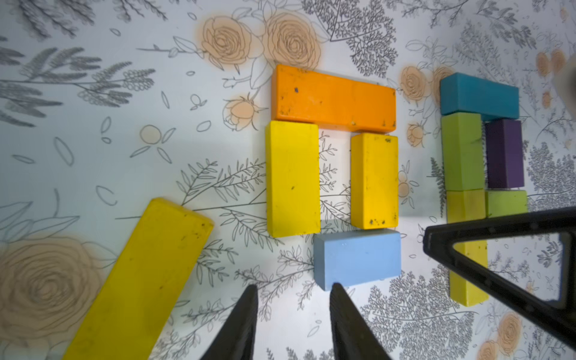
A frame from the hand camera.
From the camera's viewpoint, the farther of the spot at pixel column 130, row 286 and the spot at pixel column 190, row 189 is the spot at pixel column 190, row 189.
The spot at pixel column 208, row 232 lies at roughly 3.9 in from the camera.
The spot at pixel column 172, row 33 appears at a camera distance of 4.2 in.
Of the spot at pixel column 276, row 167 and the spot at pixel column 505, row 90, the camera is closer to the spot at pixel column 276, row 167.
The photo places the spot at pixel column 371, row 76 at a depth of 6.0 in.
